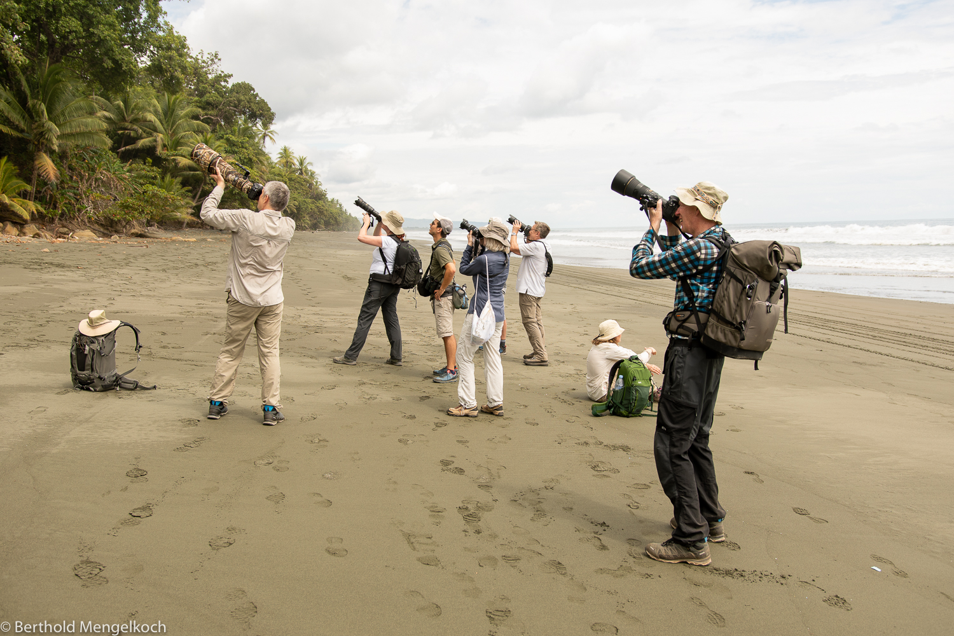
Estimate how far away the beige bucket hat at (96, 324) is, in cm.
484.4
